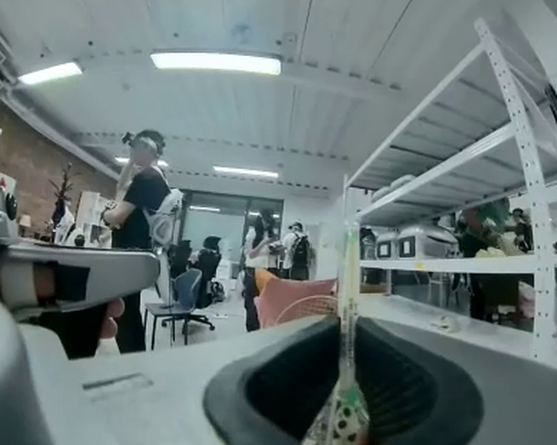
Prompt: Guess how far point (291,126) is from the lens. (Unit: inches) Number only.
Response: 119.8

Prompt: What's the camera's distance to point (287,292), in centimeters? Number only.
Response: 166.3

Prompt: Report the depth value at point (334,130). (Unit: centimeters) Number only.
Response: 293.2

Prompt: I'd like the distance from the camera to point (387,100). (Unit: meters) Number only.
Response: 1.839

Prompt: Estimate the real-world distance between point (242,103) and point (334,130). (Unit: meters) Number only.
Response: 1.337

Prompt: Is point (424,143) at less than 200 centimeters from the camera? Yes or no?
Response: yes

